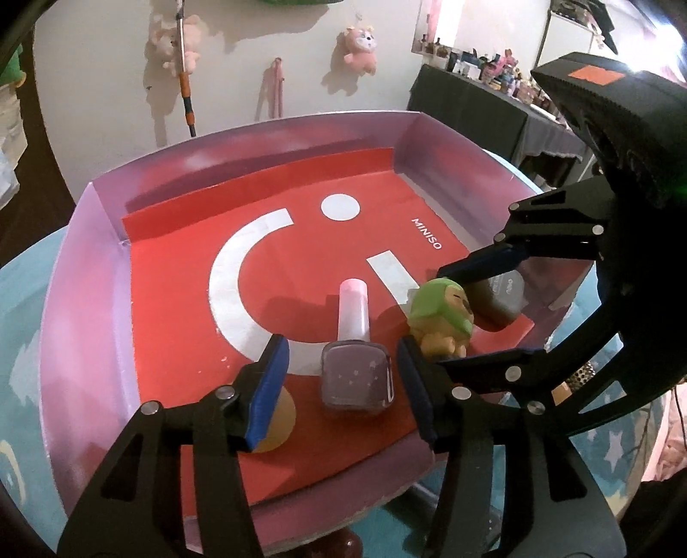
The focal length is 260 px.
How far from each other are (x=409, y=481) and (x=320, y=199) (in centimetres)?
20.4

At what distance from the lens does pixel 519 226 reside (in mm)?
126

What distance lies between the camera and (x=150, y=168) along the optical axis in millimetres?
146

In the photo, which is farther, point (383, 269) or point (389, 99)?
point (389, 99)

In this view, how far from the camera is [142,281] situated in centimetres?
15.1

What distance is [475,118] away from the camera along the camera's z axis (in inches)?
36.33

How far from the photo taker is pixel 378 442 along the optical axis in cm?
11.0

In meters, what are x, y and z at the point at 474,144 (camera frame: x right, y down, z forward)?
(0.118, -0.115, 0.193)

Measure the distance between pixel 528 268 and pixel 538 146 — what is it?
1186mm

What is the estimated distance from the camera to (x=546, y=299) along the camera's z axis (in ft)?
0.569

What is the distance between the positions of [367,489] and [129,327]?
0.164 meters

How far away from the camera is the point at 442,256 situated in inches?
7.63

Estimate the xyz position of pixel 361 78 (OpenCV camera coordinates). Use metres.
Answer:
(0.096, -0.931, 1.012)

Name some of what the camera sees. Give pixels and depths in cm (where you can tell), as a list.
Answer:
- pink box (86, 266)
- teal star-patterned cloth (26, 309)
- purple nail-polish bottle (357, 378): 11.4 cm

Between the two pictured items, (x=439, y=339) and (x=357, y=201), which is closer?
(x=439, y=339)

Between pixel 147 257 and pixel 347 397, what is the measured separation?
0.174 metres

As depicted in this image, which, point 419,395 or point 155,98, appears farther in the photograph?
point 155,98

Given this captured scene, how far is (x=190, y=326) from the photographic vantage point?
0.139 meters
